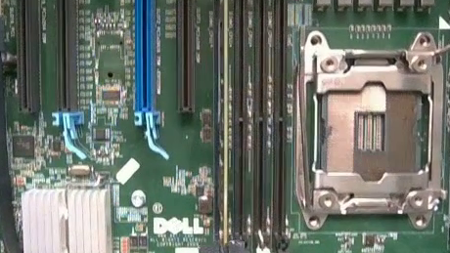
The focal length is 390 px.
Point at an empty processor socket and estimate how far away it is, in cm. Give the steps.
Pixel: (371, 130)
Edge pixels: (370, 213), (371, 51)
Size in pixels = sqrt((371 - 370)**2 + (213 - 51)**2) = 162 px
Physical size ~ 8.3 cm
Distance from the camera = focal length * physical size / size in pixels = 390 * 8.3 / 162 = 20.0 cm
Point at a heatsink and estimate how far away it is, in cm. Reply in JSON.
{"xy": [65, 228], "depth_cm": 19.7}
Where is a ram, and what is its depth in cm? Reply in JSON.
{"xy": [225, 100], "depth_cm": 17.2}
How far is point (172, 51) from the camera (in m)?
0.20
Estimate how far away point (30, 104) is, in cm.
19.4
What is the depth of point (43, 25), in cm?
20.1
